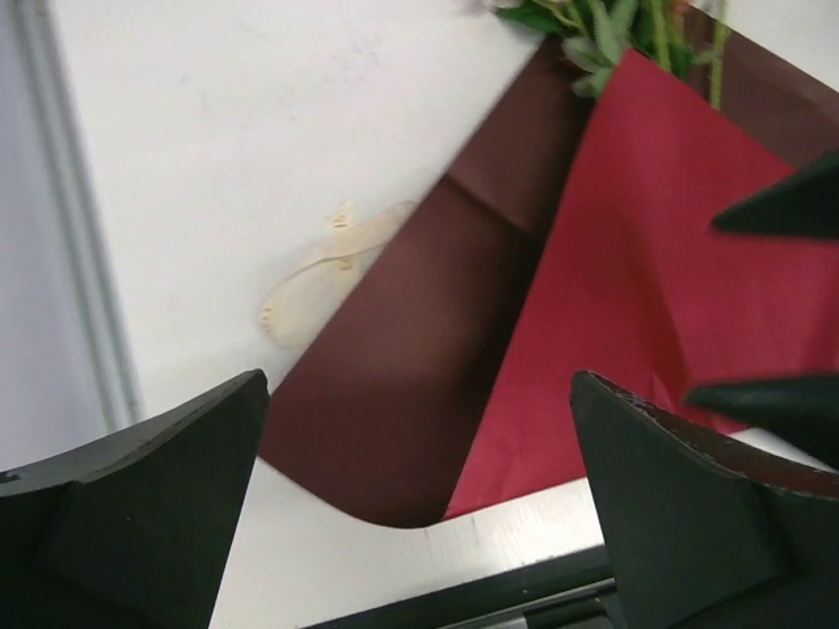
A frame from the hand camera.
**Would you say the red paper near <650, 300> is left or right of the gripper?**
right

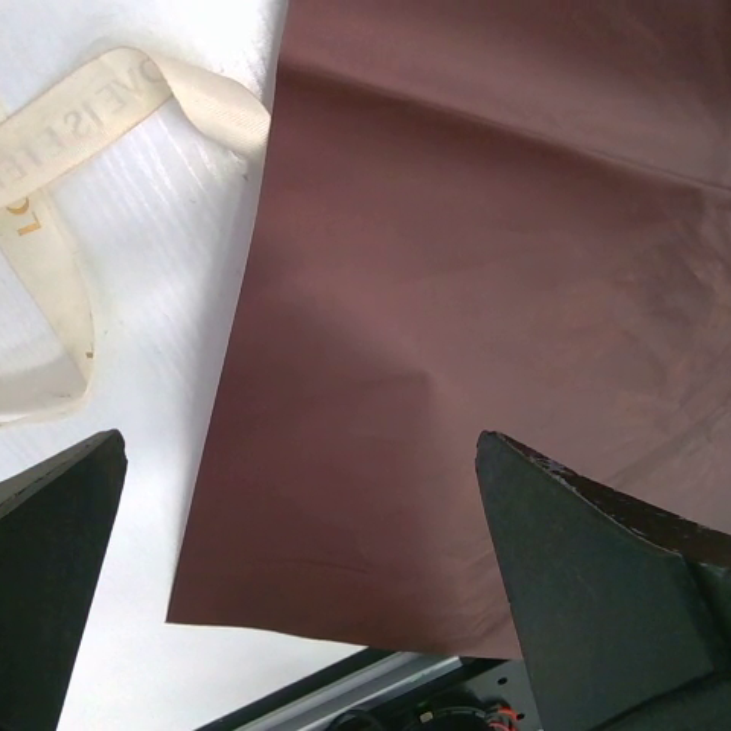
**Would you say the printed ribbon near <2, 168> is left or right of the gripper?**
left

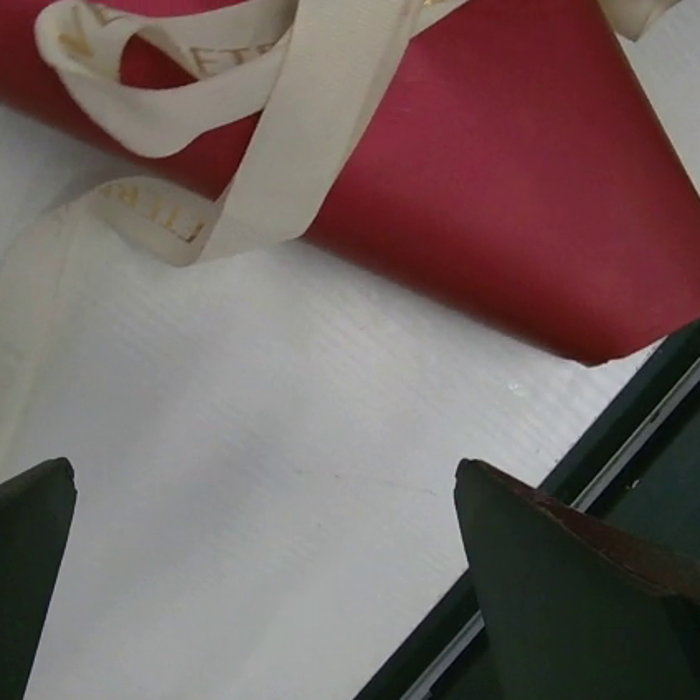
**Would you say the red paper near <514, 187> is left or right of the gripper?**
right

